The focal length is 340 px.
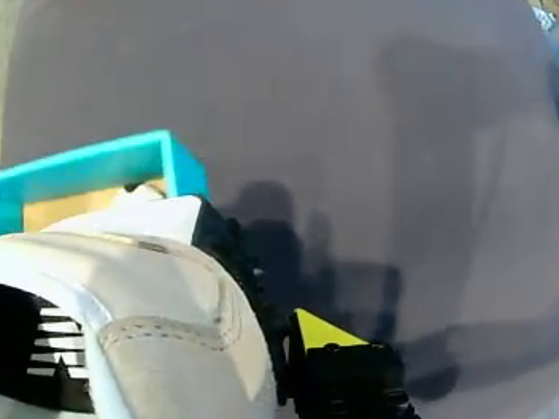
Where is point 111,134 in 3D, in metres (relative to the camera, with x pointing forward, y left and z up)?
(0.394, 0.220, 0.096)

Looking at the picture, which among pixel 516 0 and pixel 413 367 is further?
pixel 516 0

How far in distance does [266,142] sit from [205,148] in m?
0.074

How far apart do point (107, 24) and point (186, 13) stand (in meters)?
0.130

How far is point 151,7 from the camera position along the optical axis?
409 millimetres

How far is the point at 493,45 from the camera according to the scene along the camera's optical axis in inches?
16.46

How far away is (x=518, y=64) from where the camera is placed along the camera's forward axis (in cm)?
41.7

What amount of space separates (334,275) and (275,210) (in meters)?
0.104

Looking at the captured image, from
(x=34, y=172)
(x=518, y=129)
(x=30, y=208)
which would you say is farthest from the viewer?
(x=518, y=129)

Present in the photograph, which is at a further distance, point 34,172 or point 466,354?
point 466,354

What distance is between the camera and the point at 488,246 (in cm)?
39.5

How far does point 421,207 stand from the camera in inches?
15.59

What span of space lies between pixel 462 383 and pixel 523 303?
14.5 cm

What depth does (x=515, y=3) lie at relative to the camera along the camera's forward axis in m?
0.429

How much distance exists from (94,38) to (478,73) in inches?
23.11

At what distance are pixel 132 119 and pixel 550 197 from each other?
0.627 m

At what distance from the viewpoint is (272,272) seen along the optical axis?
1.269ft

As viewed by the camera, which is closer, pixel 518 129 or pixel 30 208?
pixel 30 208

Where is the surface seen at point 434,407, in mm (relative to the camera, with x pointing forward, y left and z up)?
(377, -218, -281)

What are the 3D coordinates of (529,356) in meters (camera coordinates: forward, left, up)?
(0.385, -0.396, -0.241)

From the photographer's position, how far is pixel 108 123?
39.5 centimetres

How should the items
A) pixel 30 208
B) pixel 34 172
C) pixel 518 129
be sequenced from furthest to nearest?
pixel 518 129 → pixel 30 208 → pixel 34 172

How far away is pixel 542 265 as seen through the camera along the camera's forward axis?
0.395m
